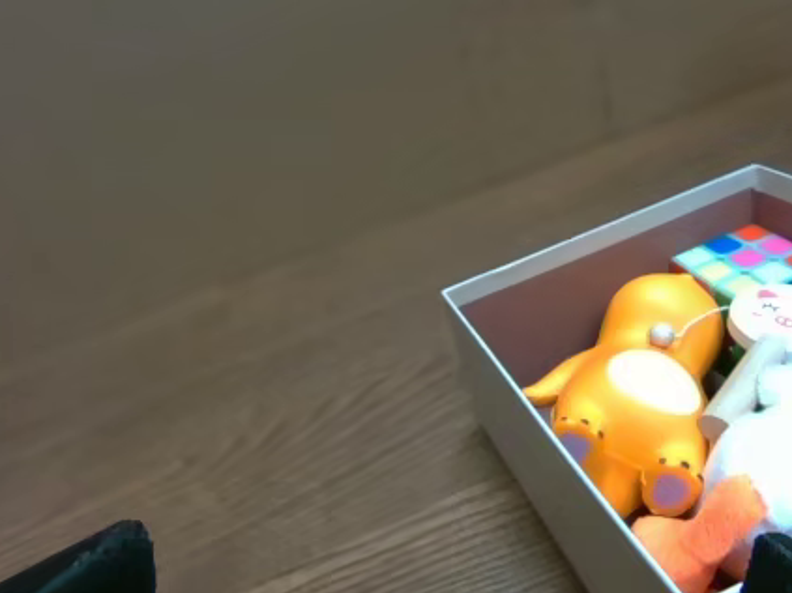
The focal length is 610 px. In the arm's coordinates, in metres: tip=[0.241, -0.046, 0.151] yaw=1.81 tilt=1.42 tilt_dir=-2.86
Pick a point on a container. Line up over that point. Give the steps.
Container: pixel (564, 476)
Where the gripper would land: below the image
Error right in the image ≈ 0.021 m
Error up in the image ≈ 0.089 m
Image right, in the arm's axes = (cos(yaw), sin(yaw)) = (cos(1.81), sin(1.81)) = (-0.237, 0.972)
Image up, in the arm's axes = (-sin(yaw), cos(yaw)) = (-0.972, -0.237)
Move = error right × image right + error up × image up = 0.021 × (-0.237, 0.972) + 0.089 × (-0.972, -0.237) = (-0.091, -0.001) m
New position = tip + move = (0.241, -0.046) + (-0.091, -0.001) = (0.150, -0.047) m
Length of the move = √((-0.091)² + (-0.001)²) = 0.091 m
Lined up before the move (within 0.02 m)? 0.091 ≥ 0.02, so no
